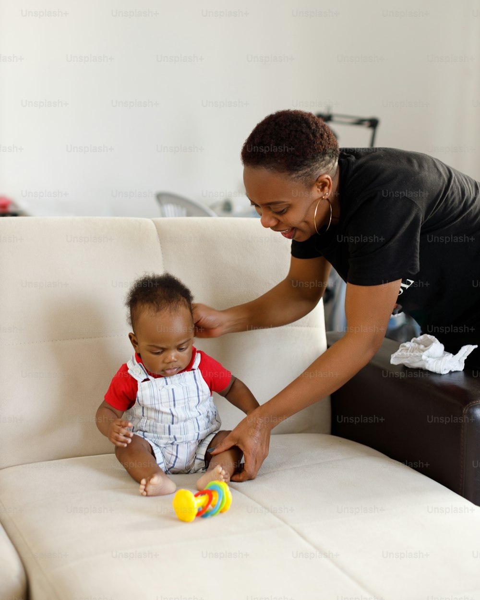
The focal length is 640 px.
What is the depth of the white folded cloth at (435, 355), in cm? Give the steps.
Edges: (392, 354), (463, 368)
Actual size ≈ 17.0 cm
Size in the image = √((463 − 392)² + (368 − 354)²) = 72 px
Distance from the camera = focal length × actual size ÷ size in the image = 640 × 17.0 ÷ 72 = 151.1 cm
